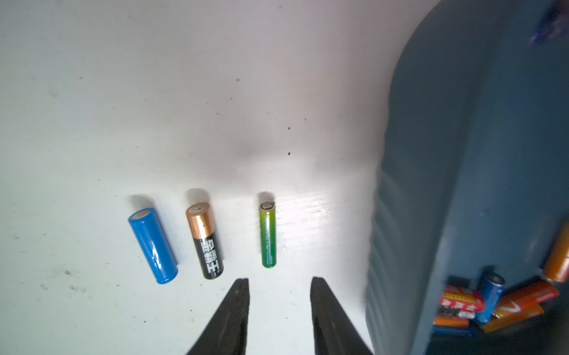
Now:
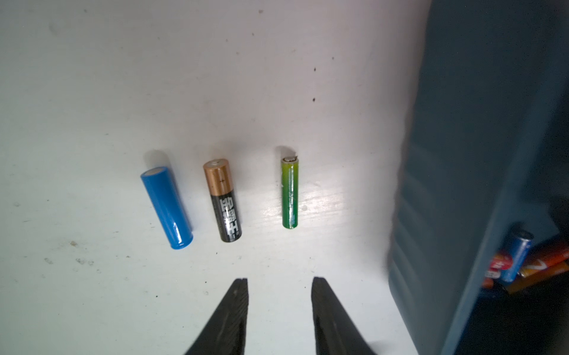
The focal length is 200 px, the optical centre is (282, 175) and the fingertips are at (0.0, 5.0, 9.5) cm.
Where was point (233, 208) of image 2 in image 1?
[214, 249]
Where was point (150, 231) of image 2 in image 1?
[139, 263]
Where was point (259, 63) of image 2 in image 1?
[237, 122]
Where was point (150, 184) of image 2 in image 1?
[137, 227]
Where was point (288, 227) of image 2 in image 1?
[267, 266]
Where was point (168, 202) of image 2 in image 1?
[153, 243]
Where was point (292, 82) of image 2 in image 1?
[268, 139]
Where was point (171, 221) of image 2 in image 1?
[157, 257]
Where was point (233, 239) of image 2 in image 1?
[215, 276]
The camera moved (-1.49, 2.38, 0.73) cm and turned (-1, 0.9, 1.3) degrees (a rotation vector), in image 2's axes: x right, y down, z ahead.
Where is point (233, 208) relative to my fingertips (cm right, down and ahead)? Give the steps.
In image 1: (214, 249)
Lens distortion: small, but non-square pixels can throw off triangulation
Depth ≈ 11.8 cm
Right of the camera = (x − centre x) × depth / focal length = (233 − 282) × 11.8 / 200 = -2.9 cm
Down from the camera = (y − centre y) × depth / focal length = (208 − 175) × 11.8 / 200 = 1.9 cm
Offset = (right, down, depth) − fingertips = (-2.9, 1.9, 11.8) − (0.0, 5.0, 9.5) = (-2.9, -3.1, 2.3) cm
Is that point where the fingertips would close? no
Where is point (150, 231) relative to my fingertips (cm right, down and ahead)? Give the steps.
In image 1: (139, 263)
Lens distortion: small
With the camera's turn undone = (139, 263) rotated by (1, -0.9, -1.3) degrees = (137, 263)
Parallax in y = 263 − 231 = 32 px
Pixels from centre = 263 − 175 = 88 px
Depth = (focal length × move down − pixels from centre × move ahead) / parallax = (200 × 2.38 − 88 × 0.73) / 32 = (476 − 64.24) / 32 = 411.76 / 32 = 12.9 cm
Right of the camera ≈ -8.5 cm
Down from the camera ≈ 3.4 cm
Offset = (right, down, depth) − fingertips = (-8.5, 3.4, 12.9) − (0.0, 5.0, 9.5) = (-8.5, -1.6, 3.4) cm
Is that point where the fingertips would close? no
